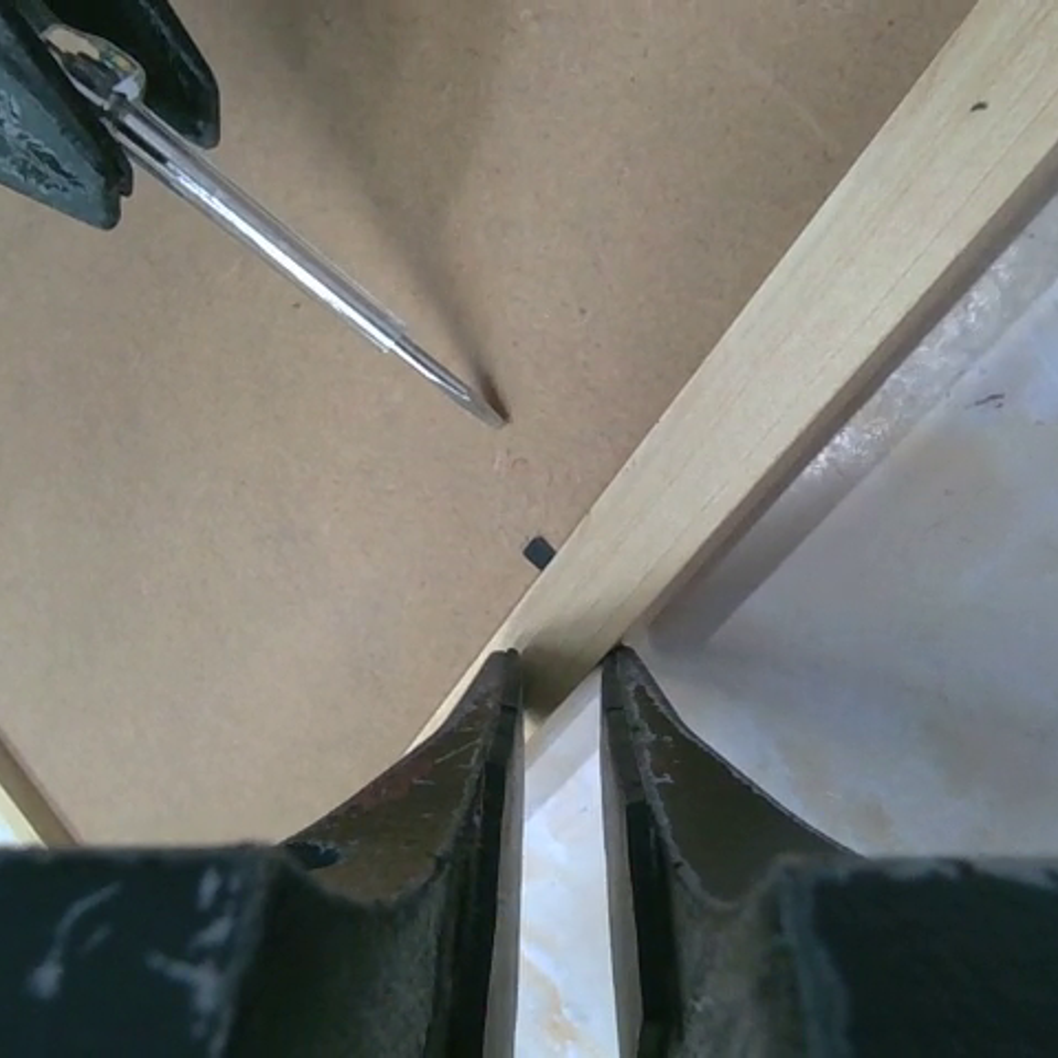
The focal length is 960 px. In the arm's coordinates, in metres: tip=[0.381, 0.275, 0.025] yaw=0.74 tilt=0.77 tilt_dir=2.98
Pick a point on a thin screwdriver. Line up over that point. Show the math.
Thin screwdriver: pixel (104, 71)
Spot straight below the gripper: (570, 666)
Gap right in the image ≈ -0.049 m
Gap up in the image ≈ 0.084 m
Image right, in the arm's axes = (cos(yaw), sin(yaw)) = (cos(0.74), sin(0.74)) = (0.738, 0.674)
Image up, in the arm's axes = (-sin(yaw), cos(yaw)) = (-0.674, 0.738)
Move = gap right * image right + gap up * image up = -0.049 * (0.738, 0.674) + 0.084 * (-0.674, 0.738) = (-0.093, 0.029) m
New position = tip + move = (0.381, 0.275) + (-0.093, 0.029) = (0.288, 0.304) m
Distance to move = sqrt((-0.093)^2 + 0.029^2) = 0.097 m
Already lined up (within 0.02 m)? 0.097 >= 0.02, so no
